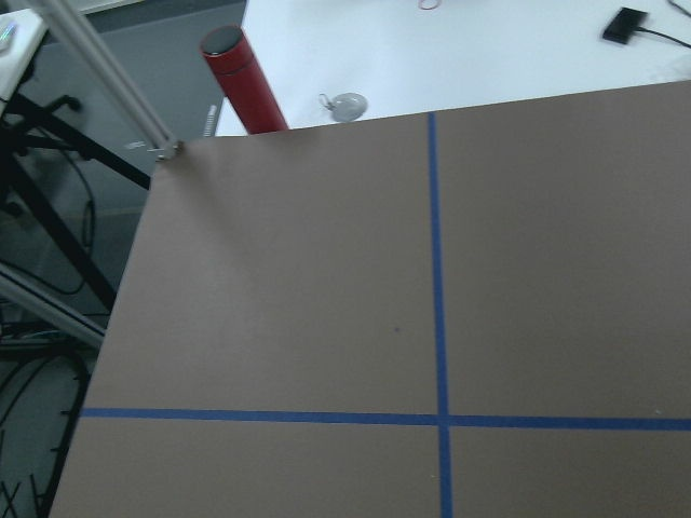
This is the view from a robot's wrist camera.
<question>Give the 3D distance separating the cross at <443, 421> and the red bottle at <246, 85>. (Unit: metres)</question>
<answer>0.479 m.</answer>
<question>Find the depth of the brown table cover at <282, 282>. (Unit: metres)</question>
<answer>0.578 m.</answer>
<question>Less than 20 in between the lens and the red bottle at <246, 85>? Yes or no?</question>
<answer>No.</answer>
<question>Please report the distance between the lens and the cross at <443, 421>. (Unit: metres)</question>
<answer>0.463 m.</answer>
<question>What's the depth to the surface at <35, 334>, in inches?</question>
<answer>58.0 in.</answer>
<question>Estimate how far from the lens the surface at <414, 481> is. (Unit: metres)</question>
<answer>0.444 m.</answer>
